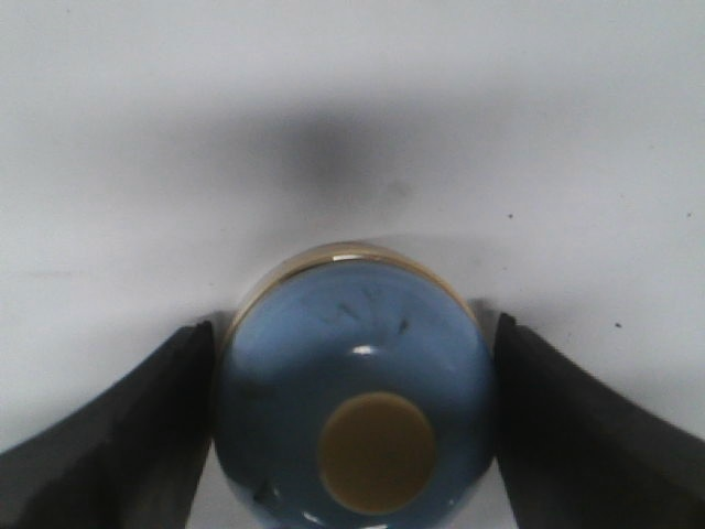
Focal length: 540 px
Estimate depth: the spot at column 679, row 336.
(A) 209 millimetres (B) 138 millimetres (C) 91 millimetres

B

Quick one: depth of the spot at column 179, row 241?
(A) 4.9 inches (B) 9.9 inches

A

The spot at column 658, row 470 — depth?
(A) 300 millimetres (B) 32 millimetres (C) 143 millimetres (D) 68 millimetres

D

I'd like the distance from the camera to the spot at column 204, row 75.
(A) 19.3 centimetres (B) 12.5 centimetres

B

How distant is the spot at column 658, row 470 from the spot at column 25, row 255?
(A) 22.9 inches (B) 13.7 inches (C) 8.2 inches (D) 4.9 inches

D

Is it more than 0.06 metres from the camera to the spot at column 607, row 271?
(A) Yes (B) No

A

